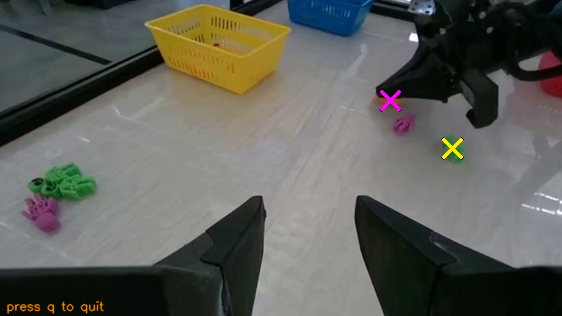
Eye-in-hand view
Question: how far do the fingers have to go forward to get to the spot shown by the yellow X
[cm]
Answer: about 20.4 cm

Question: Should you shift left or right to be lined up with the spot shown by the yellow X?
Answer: right

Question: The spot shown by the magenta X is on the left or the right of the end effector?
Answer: right

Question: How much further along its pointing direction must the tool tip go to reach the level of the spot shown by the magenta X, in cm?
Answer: about 29.5 cm

